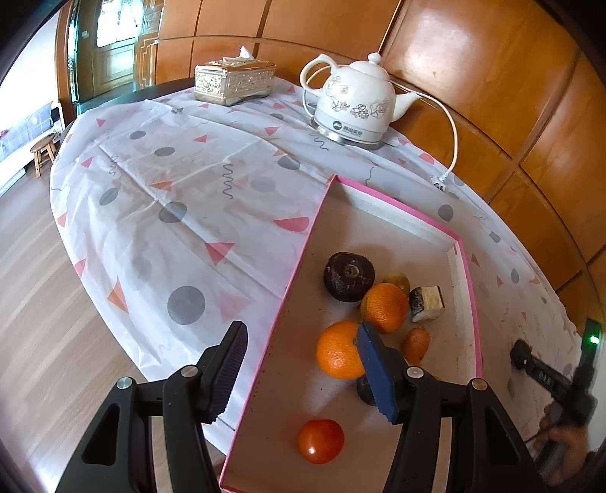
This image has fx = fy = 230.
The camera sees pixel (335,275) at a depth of 18 cm.
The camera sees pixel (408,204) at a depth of 32 cm.
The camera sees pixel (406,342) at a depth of 17 cm.
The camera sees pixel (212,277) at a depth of 18 cm.
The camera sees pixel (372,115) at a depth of 34 cm.
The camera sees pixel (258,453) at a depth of 11 cm.
